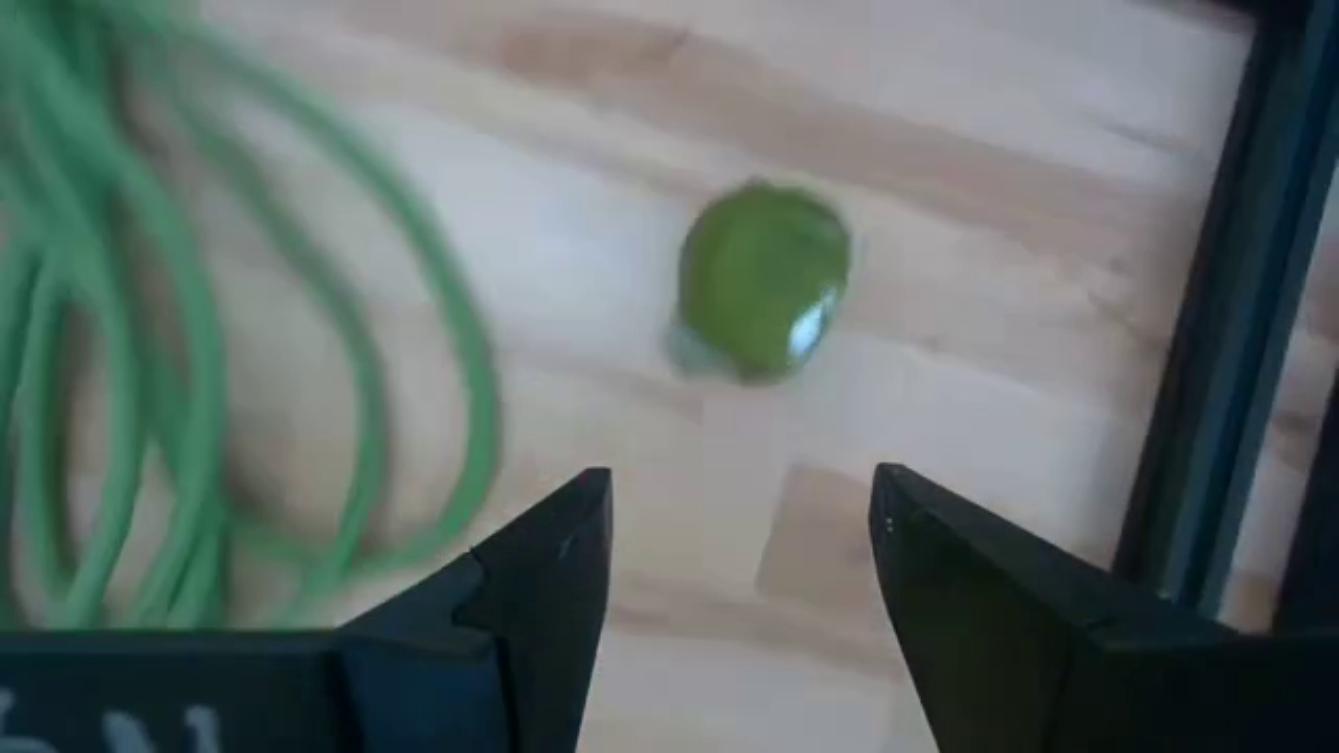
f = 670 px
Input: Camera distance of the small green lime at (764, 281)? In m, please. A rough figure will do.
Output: About 0.18 m.
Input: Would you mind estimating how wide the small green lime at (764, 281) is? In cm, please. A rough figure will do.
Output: About 5 cm.
